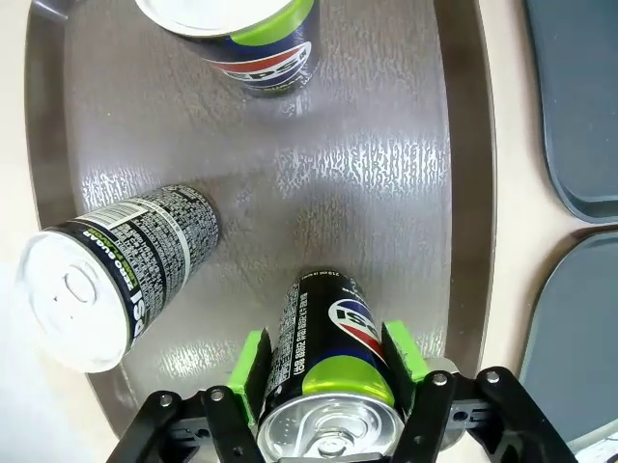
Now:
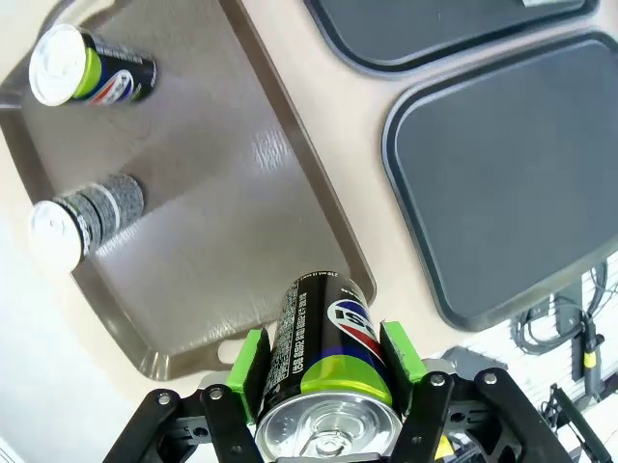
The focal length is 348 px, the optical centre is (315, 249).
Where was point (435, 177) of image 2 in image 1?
[562, 333]
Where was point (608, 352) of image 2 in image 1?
out of view
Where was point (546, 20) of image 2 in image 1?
out of view
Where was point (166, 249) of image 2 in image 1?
[217, 321]
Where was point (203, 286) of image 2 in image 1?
hidden
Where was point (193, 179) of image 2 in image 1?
[302, 248]
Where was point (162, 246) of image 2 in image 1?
[213, 316]
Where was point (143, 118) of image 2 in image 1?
[260, 123]
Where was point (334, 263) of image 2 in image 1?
hidden
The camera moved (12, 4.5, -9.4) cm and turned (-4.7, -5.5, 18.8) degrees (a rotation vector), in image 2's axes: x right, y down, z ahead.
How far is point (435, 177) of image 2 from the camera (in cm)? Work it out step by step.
In image 1: (562, 333)
Lens distortion: too large to triangulate
Depth by eye ≈ 30.4 cm
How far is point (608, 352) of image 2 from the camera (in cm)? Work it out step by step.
In image 1: out of view, so can't triangulate
Depth by eye ≈ 59.1 cm
